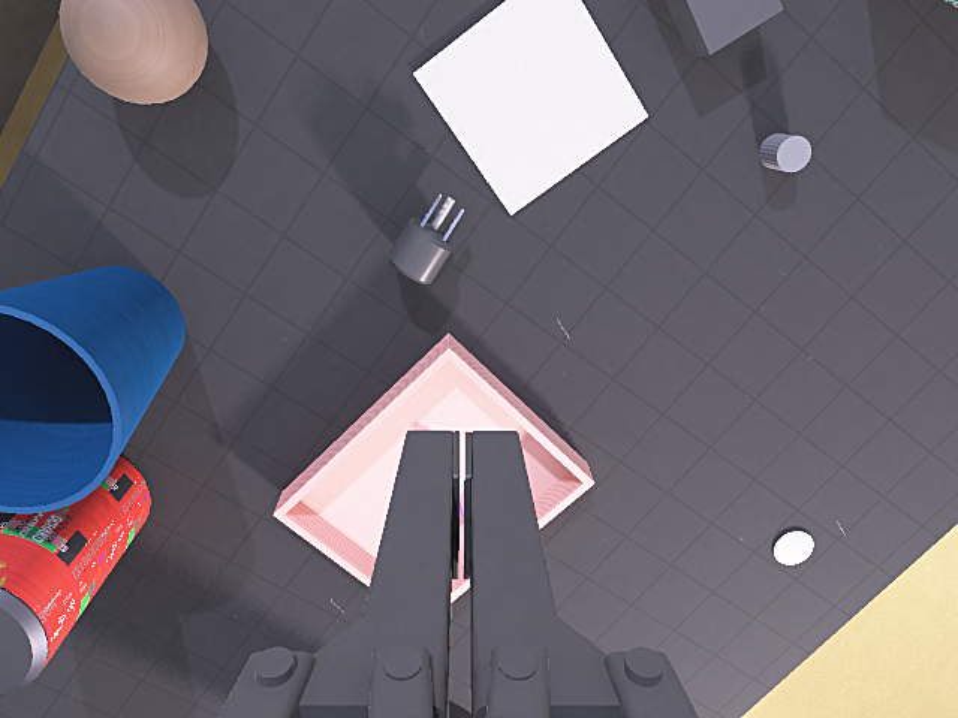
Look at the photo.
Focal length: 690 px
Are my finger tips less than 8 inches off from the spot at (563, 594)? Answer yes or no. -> no
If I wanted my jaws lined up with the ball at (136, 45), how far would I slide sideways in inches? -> From here, 5.1 inches left.
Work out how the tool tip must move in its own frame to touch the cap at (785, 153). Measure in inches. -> 6.2 inches right, 1.5 inches up and 8.8 inches forward, relative to the hand.
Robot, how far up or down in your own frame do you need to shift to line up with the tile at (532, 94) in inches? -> Looks like 2.5 inches up.
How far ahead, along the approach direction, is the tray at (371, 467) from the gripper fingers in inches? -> 8.9 inches more.
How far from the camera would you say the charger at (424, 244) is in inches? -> It's 12.9 inches away.
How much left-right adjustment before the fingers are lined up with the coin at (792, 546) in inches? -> I'd say 8.3 inches right.
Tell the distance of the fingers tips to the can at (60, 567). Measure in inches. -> It measures 10.4 inches.
